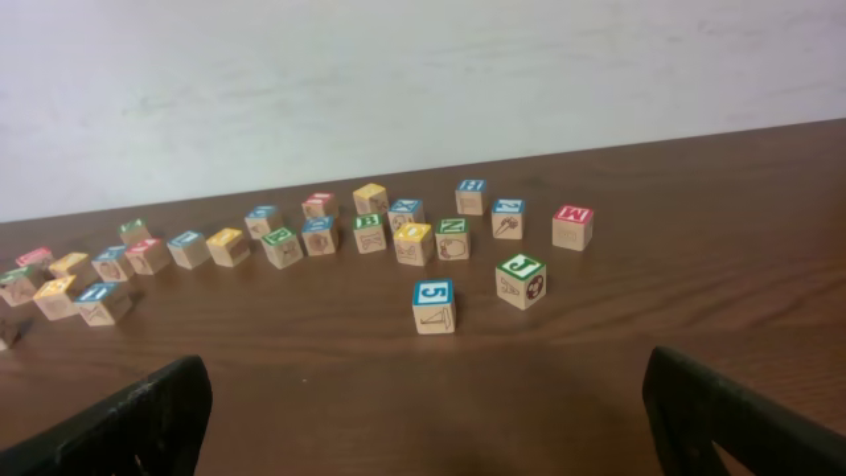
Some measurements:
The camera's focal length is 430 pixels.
<question>you're the gripper. is the yellow block at <413, 232> less than 200 mm from your fingertips? Yes or no?</question>
<answer>No</answer>
